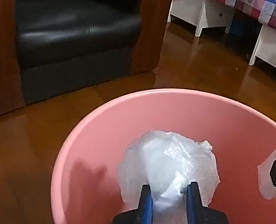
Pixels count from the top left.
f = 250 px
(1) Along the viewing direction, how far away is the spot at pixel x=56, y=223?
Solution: It's roughly 0.13 meters from the lens.
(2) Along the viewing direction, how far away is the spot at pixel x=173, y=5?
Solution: It's roughly 2.06 meters from the lens.
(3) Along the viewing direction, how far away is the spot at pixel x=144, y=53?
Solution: It's roughly 1.24 meters from the lens.
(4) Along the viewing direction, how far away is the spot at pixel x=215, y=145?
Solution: It's roughly 0.28 meters from the lens.
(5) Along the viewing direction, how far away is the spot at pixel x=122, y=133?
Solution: It's roughly 0.25 meters from the lens.
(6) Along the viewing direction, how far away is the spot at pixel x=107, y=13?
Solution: It's roughly 1.05 meters from the lens.
